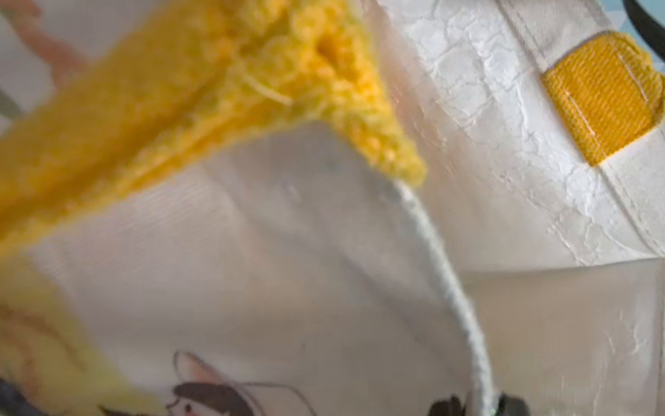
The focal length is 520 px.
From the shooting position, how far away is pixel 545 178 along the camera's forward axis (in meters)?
0.198

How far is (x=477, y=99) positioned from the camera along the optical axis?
0.199 m

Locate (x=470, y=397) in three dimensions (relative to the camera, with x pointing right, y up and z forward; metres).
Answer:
(0.023, -0.029, 0.088)

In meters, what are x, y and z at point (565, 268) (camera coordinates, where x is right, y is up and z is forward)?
(0.099, -0.025, 0.209)

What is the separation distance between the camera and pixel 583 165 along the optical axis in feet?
0.627

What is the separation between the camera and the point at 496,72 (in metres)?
0.193

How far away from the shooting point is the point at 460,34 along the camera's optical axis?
0.194m

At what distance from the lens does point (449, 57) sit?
7.75 inches

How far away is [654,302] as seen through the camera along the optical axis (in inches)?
7.65

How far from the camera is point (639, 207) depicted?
0.190m

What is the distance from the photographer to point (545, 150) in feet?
0.638
